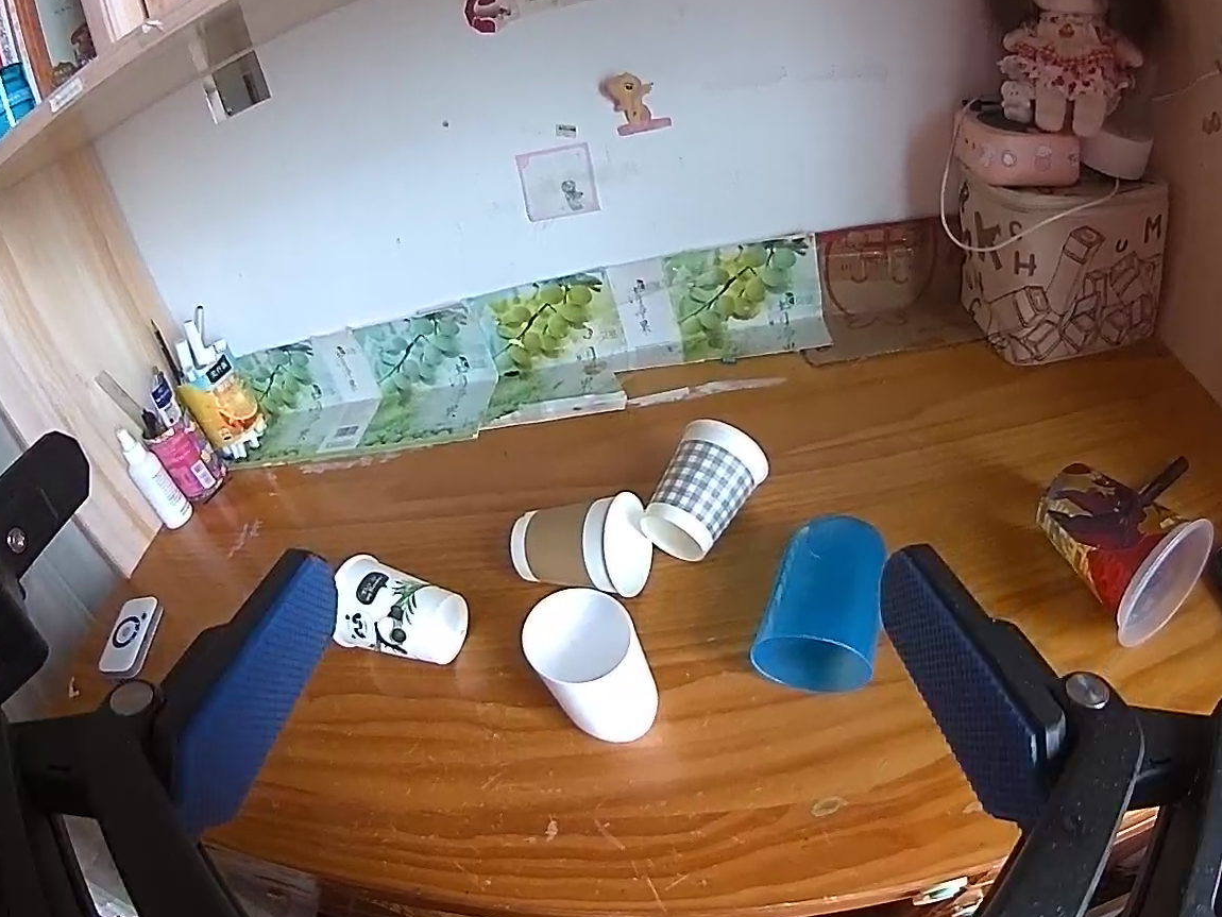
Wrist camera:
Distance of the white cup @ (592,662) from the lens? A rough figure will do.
0.33 m
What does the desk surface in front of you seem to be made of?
Varnished wood
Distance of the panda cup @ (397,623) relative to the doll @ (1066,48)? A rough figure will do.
0.69 m
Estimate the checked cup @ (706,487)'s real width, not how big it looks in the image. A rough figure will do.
0.06 m
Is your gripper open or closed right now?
Your gripper is open, with its two jaws spread wide apart.
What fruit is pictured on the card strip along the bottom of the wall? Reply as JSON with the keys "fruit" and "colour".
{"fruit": "grapes", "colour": "green"}
